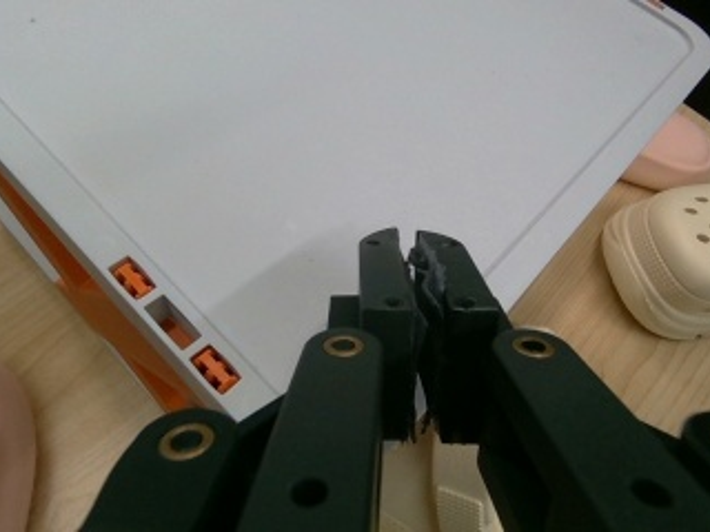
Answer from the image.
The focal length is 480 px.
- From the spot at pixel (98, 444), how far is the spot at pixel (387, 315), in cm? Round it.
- 22 cm.
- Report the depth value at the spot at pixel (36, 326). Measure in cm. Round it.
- 26 cm.
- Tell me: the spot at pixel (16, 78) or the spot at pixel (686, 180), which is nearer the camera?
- The spot at pixel (16, 78).
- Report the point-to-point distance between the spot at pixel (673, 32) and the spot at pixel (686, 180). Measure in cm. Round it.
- 24 cm.
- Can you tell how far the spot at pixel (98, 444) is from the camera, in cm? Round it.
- 24 cm.
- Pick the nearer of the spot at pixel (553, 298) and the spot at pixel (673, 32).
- The spot at pixel (673, 32).
